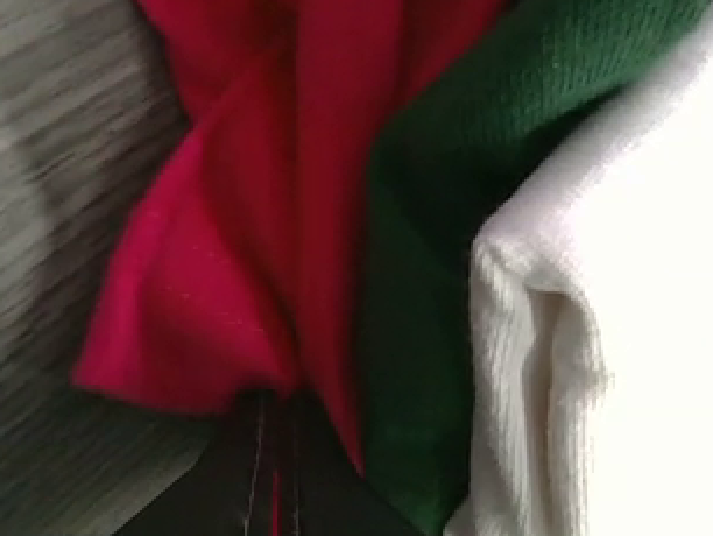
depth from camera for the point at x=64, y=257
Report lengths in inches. 4.5 in
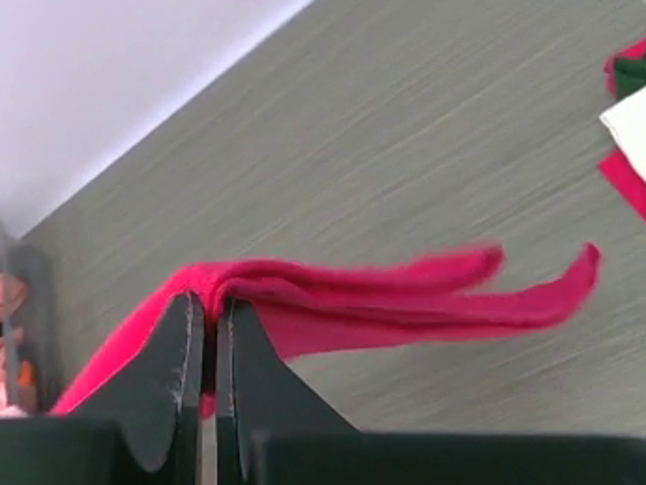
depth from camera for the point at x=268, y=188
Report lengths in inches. 28.0 in
